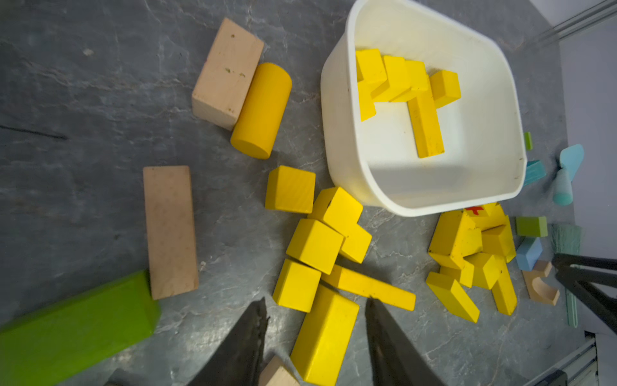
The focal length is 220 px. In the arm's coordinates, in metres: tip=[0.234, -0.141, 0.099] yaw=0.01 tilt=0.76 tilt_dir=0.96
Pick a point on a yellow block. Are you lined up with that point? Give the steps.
Yellow block: pixel (320, 347)
Where the gripper would land if it went straight down: (258, 272)
Gap right in the picture ≈ 0.039 m
Gap up in the picture ≈ -0.048 m
Picture right, in the arm's axes = (cos(yaw), sin(yaw)) = (cos(0.01), sin(0.01)) = (1.000, 0.010)
Picture up, in the arm's axes = (-sin(yaw), cos(yaw)) = (-0.010, 1.000)
Move = gap right * picture right + gap up * picture up = 0.039 * (1.000, 0.010) + (-0.048) * (-0.010, 1.000) = (0.039, -0.048) m
Goal = tip + move = (0.234, -0.141) + (0.039, -0.048) = (0.273, -0.189) m
Distance to move = sqrt(0.039^2 + (-0.048)^2) = 0.062 m
Lined up (within 0.02 m)? 0.062 >= 0.02, so no
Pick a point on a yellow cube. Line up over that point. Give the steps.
Yellow cube: pixel (299, 278)
Where the gripper would land if it went straight down: (258, 272)
Gap right in the picture ≈ 0.027 m
Gap up in the picture ≈ -0.004 m
Picture right, in the arm's axes = (cos(yaw), sin(yaw)) = (cos(0.01), sin(0.01)) = (1.000, 0.010)
Picture up, in the arm's axes = (-sin(yaw), cos(yaw)) = (-0.010, 1.000)
Move = gap right * picture right + gap up * picture up = 0.027 * (1.000, 0.010) + (-0.004) * (-0.010, 1.000) = (0.027, -0.004) m
Goal = tip + move = (0.234, -0.141) + (0.027, -0.004) = (0.261, -0.145) m
Distance to move = sqrt(0.027^2 + (-0.004)^2) = 0.027 m
Lined up before the move (within 0.02 m)? 0.027 >= 0.02, so no
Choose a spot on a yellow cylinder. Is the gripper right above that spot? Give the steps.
Yellow cylinder: pixel (255, 129)
Where the gripper would land if it went straight down: (258, 272)
Gap right in the picture ≈ -0.012 m
Gap up in the picture ≈ 0.096 m
Picture right, in the arm's axes = (cos(yaw), sin(yaw)) = (cos(0.01), sin(0.01)) = (1.000, 0.010)
Picture up, in the arm's axes = (-sin(yaw), cos(yaw)) = (-0.010, 1.000)
Move = gap right * picture right + gap up * picture up = -0.012 * (1.000, 0.010) + 0.096 * (-0.010, 1.000) = (-0.013, 0.096) m
Goal = tip + move = (0.234, -0.141) + (-0.013, 0.096) = (0.221, -0.045) m
Distance to move = sqrt((-0.013)^2 + 0.096^2) = 0.097 m
Lined up (within 0.02 m)? 0.097 >= 0.02, so no
